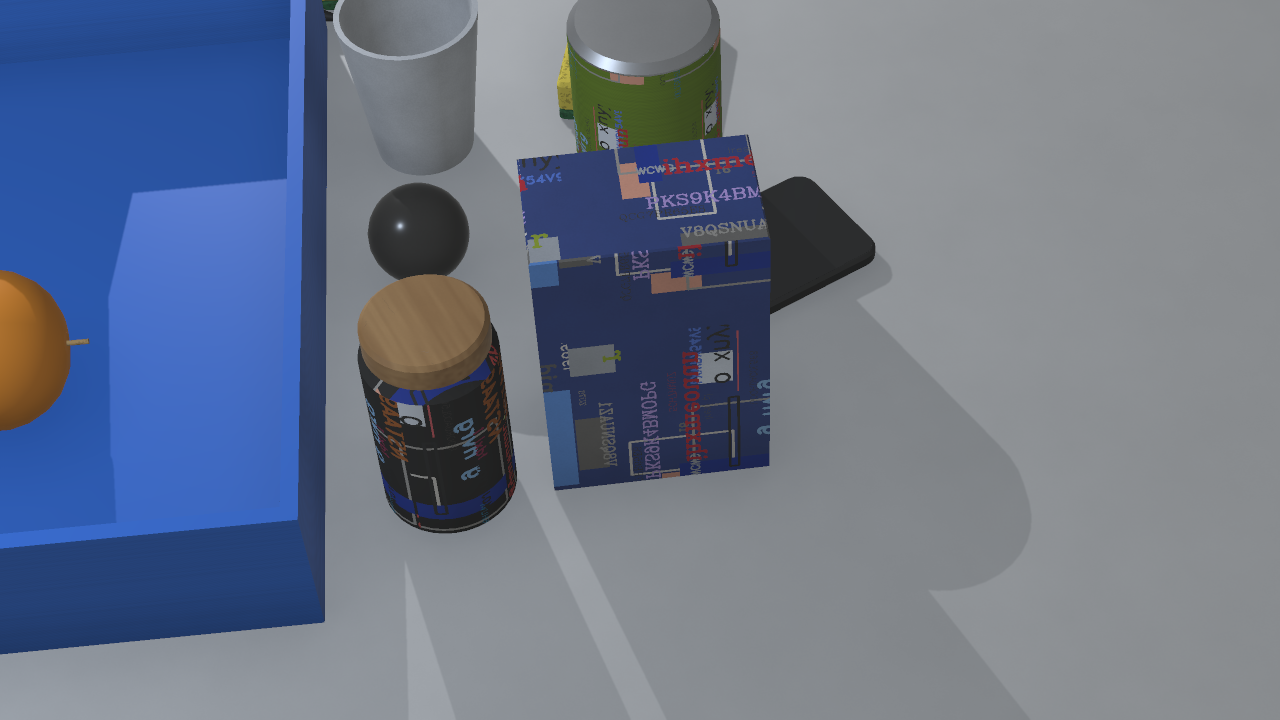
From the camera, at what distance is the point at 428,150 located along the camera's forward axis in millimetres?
1140

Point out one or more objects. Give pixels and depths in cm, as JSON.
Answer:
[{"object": "jar", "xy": [437, 403], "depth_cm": 92.8}, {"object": "ball", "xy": [418, 231], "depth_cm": 106.8}]

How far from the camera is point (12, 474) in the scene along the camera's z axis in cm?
103.2

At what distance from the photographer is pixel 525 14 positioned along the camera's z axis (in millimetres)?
1238

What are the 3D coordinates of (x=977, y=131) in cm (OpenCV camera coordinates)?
(17.7, -12.0, 116.0)

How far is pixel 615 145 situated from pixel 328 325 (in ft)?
0.546

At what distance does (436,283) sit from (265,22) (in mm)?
335

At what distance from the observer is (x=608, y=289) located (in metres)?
0.918

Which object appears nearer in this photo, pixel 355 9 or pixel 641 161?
pixel 641 161

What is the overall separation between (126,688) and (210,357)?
0.187 metres

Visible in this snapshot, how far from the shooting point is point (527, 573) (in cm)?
98.6

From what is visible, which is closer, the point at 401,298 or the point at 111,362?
the point at 401,298

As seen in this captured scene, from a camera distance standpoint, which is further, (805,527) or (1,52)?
(1,52)

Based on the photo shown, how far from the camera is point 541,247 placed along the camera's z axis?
2.978 ft

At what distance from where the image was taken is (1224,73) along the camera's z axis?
1182mm

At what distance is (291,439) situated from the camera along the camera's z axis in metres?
0.945

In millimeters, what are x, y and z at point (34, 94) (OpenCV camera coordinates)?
(-329, -144, 1206)

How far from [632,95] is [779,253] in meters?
0.112
